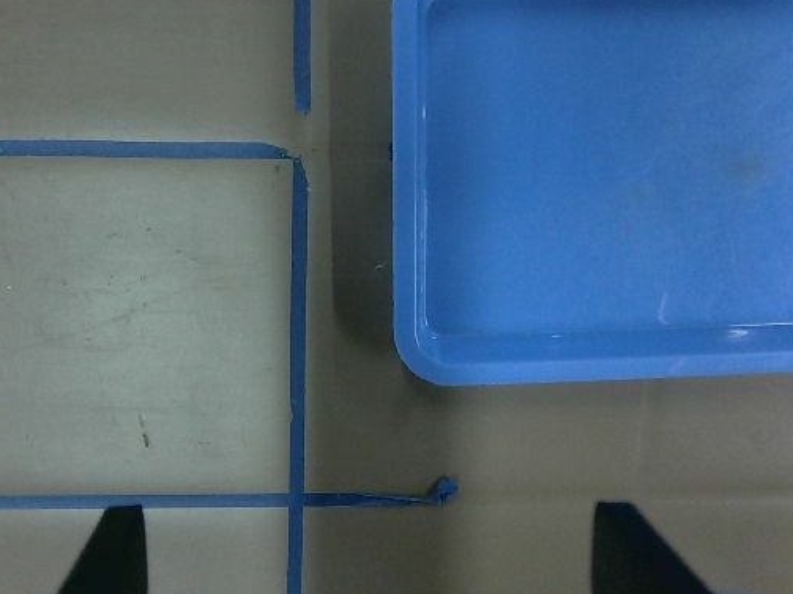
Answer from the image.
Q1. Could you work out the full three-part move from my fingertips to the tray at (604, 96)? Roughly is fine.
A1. Right 7 in, then up 5 in, then forward 12 in

